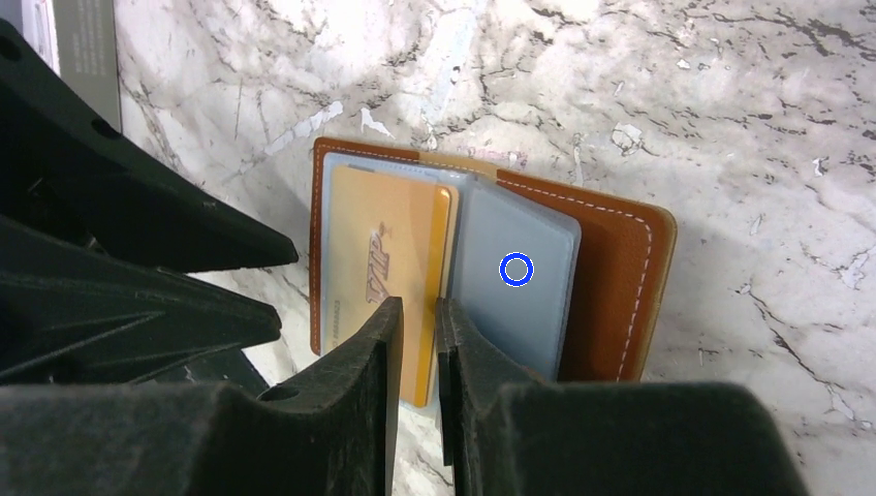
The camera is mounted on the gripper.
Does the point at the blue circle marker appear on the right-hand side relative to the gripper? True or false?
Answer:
true
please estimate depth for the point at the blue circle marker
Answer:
12.5 cm
